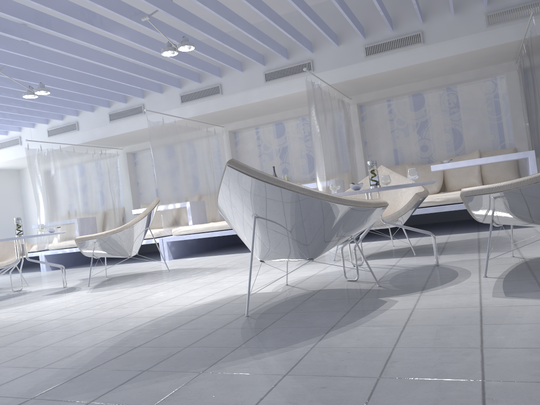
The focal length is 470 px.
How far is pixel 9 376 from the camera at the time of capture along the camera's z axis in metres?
1.74

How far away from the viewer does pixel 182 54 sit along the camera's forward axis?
5.87 metres

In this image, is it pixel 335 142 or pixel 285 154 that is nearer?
pixel 335 142

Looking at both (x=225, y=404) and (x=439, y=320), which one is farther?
(x=439, y=320)

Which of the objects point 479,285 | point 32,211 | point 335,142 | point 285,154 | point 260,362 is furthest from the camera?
point 32,211

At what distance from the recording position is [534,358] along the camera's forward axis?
1260mm

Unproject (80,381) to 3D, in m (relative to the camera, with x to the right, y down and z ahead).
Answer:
(-0.64, 0.60, 1.57)

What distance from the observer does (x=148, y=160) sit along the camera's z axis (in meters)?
8.80

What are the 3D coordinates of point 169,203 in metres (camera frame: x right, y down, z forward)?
(-1.35, 0.01, 6.26)

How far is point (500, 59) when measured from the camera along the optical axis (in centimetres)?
594

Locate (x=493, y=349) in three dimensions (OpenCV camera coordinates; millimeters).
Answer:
(652, 431, 1366)

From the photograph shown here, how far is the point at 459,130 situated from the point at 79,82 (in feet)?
17.1

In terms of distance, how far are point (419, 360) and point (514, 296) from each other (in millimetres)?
832

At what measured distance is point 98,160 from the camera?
818 centimetres

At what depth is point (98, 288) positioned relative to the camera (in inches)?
161

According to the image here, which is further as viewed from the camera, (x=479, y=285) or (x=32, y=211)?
(x=32, y=211)

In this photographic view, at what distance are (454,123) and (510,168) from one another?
1.02m

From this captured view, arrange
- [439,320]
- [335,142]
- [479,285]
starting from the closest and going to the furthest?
[439,320] < [479,285] < [335,142]

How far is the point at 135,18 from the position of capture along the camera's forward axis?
14.9 ft

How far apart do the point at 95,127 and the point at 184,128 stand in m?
1.89

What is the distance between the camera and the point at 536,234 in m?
3.86

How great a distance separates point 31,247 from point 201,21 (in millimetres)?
3078

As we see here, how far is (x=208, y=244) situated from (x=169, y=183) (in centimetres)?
116
